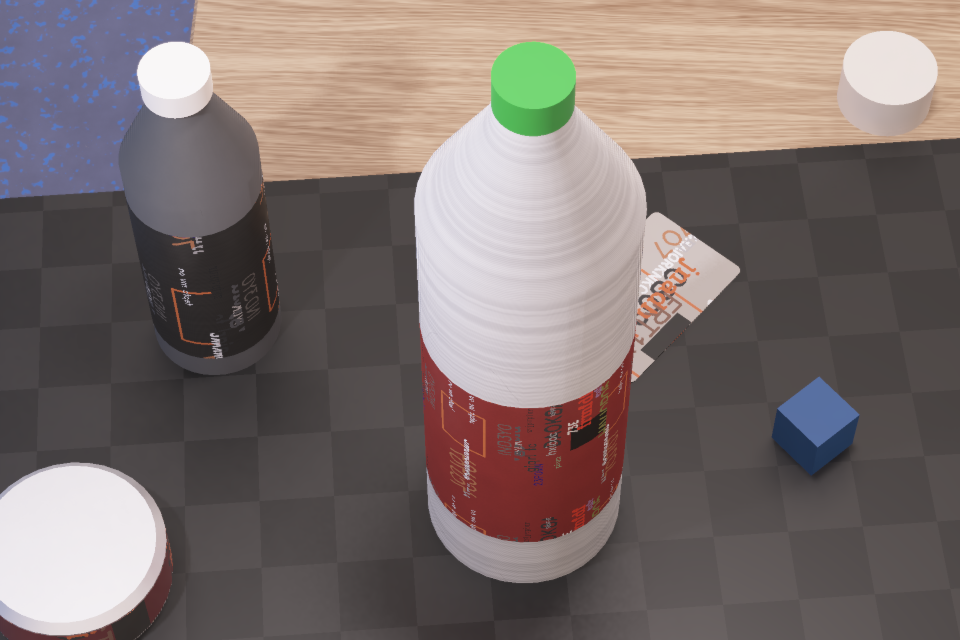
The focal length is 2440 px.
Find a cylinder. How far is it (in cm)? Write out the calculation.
Pixel: (887, 83)
Edges: (873, 134), (899, 32)
Size in pixels = √((899 − 873)² + (134 − 32)²) = 105 px
Real size ≈ 5.4 cm
Depth = focal length × real size / size in pixels = 2440 × 5.4 / 105 = 125.5 cm
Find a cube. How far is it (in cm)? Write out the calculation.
Pixel: (815, 425)
Edges: (787, 452), (841, 399)
Size in pixels = √((841 − 787)² + (452 − 399)²) = 76 px
Real size ≈ 3.6 cm
Depth = focal length × real size / size in pixels = 2440 × 3.6 / 76 = 115.6 cm
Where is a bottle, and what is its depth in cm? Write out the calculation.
Pixel: (199, 217)
Edges: (131, 222), (264, 194)
Size in pixels = √((264 − 131)² + (222 − 194)²) = 136 px
Real size ≈ 5.9 cm
Depth = focal length × real size / size in pixels = 2440 × 5.9 / 136 = 105.9 cm
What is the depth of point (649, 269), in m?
1.184
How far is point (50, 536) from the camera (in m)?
1.069
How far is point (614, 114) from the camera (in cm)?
123.7
